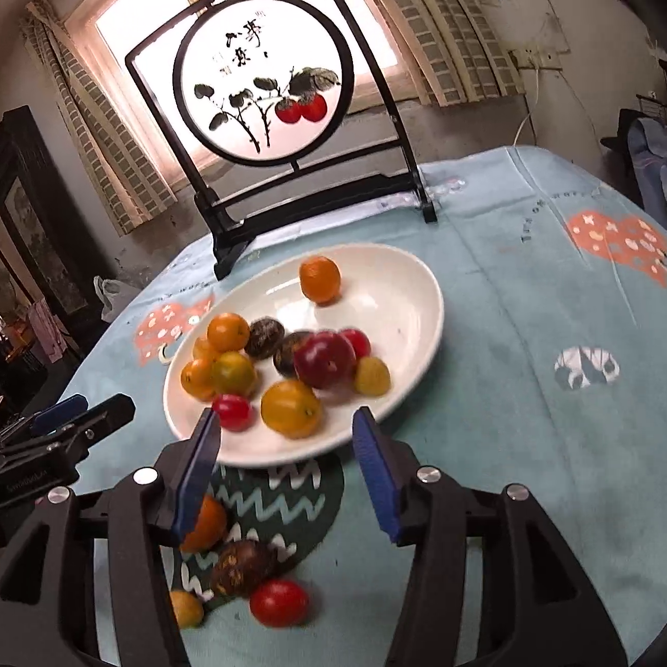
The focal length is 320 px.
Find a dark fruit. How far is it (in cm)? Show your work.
Location: (325, 357)
Endpoints: (297, 374), (351, 345)
Size in the image = √((351 - 297)² + (374 - 345)²) = 61 px
True size ≈ 3.9 cm
Depth = focal length × true size / size in the image = 320 × 3.9 / 61 = 20.5 cm
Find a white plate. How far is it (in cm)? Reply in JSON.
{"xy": [391, 295], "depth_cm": 27.5}
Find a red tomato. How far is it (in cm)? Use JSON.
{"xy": [280, 603], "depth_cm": 11.3}
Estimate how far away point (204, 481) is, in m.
0.089
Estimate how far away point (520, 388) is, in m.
0.158
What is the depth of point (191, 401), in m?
0.275
